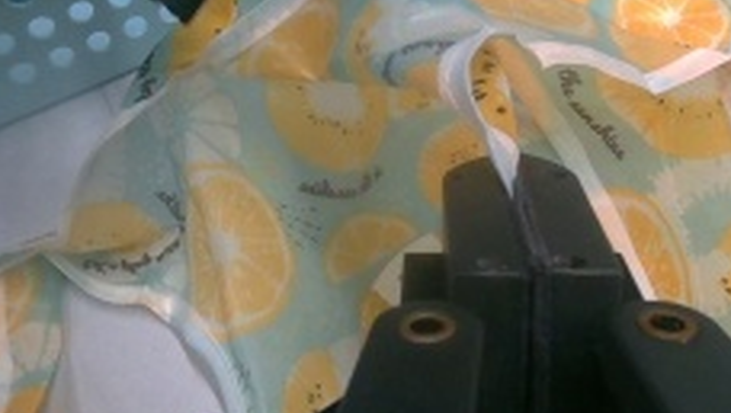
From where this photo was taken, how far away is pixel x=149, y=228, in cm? Around 24.2 cm
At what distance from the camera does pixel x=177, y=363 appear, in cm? Around 22.5 cm
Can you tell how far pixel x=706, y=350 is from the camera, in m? Around 0.066 m
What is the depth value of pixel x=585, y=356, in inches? Around 3.1 in
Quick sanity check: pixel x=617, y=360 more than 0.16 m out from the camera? No
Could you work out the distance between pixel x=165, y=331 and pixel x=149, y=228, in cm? Around 3.5 cm
